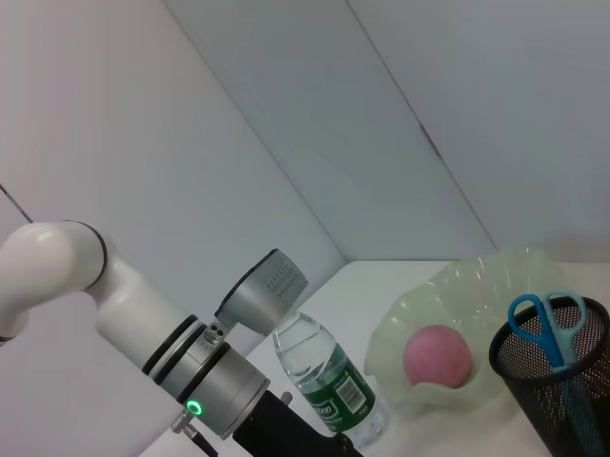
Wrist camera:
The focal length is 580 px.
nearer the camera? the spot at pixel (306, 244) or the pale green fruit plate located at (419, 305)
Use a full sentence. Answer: Looking at the spot at pixel (306, 244) and the pale green fruit plate located at (419, 305), what sits nearer the lens is the pale green fruit plate located at (419, 305).
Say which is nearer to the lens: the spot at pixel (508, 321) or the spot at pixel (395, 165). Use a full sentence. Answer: Of the spot at pixel (395, 165) and the spot at pixel (508, 321), the one nearer the lens is the spot at pixel (508, 321).
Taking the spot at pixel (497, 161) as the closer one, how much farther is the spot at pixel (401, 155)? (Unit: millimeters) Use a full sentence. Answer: Seen from the camera, the spot at pixel (401, 155) lies further off than the spot at pixel (497, 161) by about 120 millimetres.
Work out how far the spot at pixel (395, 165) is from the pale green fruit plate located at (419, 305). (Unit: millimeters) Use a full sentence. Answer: The 3D distance between the spot at pixel (395, 165) and the pale green fruit plate located at (419, 305) comes to 201 millimetres.
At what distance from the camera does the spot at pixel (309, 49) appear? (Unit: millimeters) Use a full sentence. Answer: From the viewpoint of this photo, the spot at pixel (309, 49) is 740 millimetres away.
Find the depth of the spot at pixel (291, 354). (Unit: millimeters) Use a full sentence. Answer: The depth of the spot at pixel (291, 354) is 558 millimetres.
